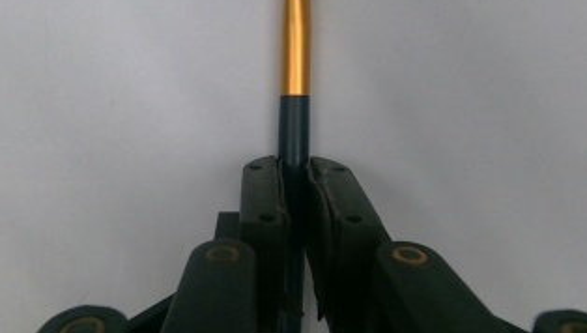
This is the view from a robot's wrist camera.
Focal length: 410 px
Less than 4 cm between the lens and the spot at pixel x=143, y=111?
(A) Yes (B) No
(B)
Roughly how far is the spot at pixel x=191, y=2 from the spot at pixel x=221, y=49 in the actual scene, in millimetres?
14 mm
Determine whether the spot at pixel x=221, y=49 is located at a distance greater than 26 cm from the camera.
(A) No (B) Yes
(A)
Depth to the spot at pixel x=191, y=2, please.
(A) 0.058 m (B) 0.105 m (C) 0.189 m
(B)
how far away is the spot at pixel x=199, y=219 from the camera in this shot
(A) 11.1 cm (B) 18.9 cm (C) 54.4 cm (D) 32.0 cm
(A)
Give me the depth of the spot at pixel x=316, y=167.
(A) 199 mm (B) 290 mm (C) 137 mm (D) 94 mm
(D)
